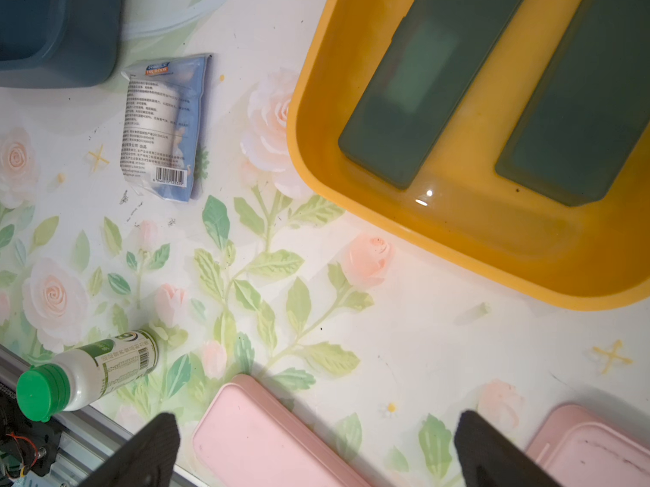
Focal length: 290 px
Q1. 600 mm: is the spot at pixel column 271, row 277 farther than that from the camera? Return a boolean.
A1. false

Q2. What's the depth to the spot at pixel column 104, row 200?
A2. About 336 mm.

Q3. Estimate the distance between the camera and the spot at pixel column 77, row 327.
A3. Somewhere near 345 mm.

